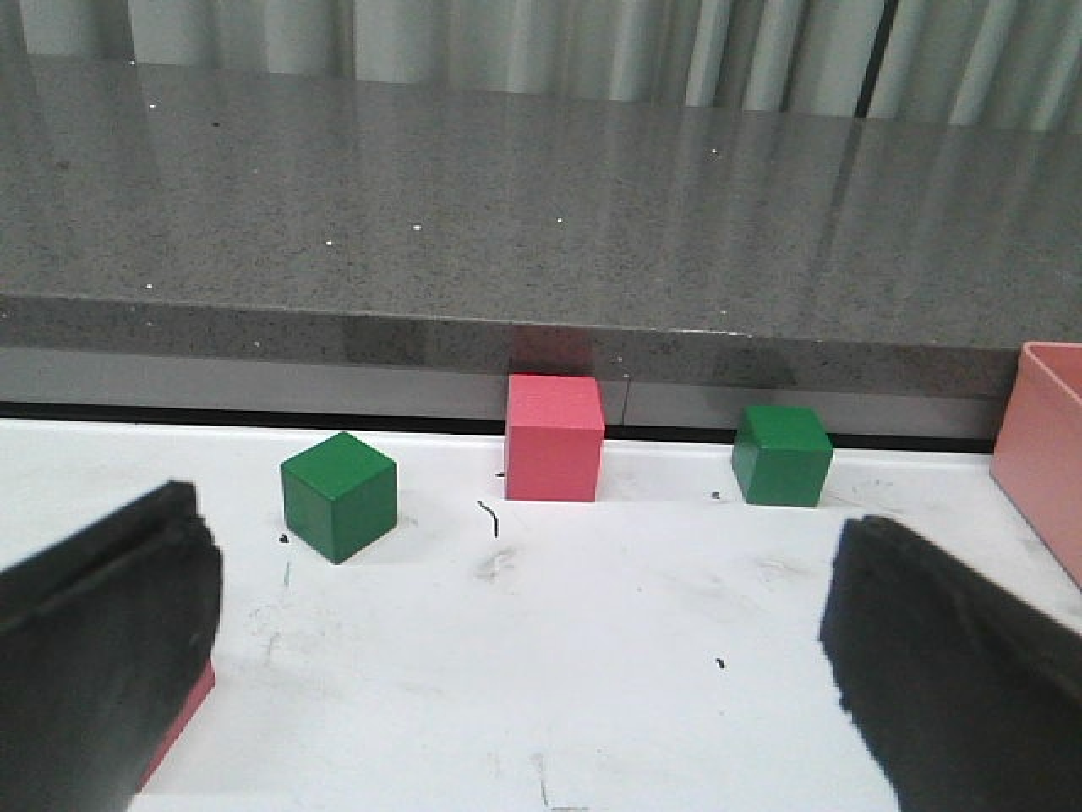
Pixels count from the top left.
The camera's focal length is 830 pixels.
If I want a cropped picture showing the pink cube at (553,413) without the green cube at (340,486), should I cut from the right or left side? left
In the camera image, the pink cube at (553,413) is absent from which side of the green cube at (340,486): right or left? left
